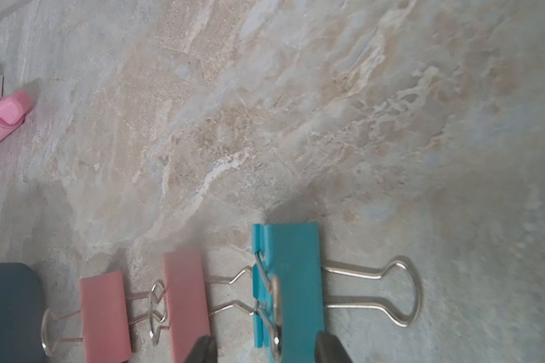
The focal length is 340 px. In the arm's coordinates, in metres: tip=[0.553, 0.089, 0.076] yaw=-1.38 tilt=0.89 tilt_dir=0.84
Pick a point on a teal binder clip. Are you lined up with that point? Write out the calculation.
Teal binder clip: pixel (288, 288)
Spot straight below the gripper: (344, 315)
Gap right in the picture ≈ -0.012 m
Gap up in the picture ≈ 0.011 m
Picture right, in the arm's axes = (cos(yaw), sin(yaw)) = (cos(-1.38), sin(-1.38)) = (0.190, -0.982)
Picture up, in the arm's axes = (-sin(yaw), cos(yaw)) = (0.982, 0.190)
Move = gap right · picture right + gap up · picture up = -0.012 · (0.190, -0.982) + 0.011 · (0.982, 0.190) = (0.009, 0.014) m
Target = tip + move = (0.553, 0.089) + (0.009, 0.014) = (0.562, 0.103) m
Distance to move = √(0.009² + 0.014²) = 0.017 m
Lined up (within 0.02 m)? 0.017 < 0.02, so yes
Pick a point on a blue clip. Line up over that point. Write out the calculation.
Blue clip: pixel (285, 244)
Spot straight below the gripper: (344, 315)
Gap right in the picture ≈ -0.014 m
Gap up in the picture ≈ 0.025 m
Picture right, in the arm's axes = (cos(yaw), sin(yaw)) = (cos(-1.38), sin(-1.38)) = (0.190, -0.982)
Picture up, in the arm's axes = (-sin(yaw), cos(yaw)) = (0.982, 0.190)
Move = gap right · picture right + gap up · picture up = -0.014 · (0.190, -0.982) + 0.025 · (0.982, 0.190) = (0.022, 0.018) m
Target = tip + move = (0.553, 0.089) + (0.022, 0.018) = (0.575, 0.107) m
Distance to move = √(0.022² + 0.018²) = 0.028 m
Already lined up (within 0.02 m)? 0.028 ≥ 0.02, so no
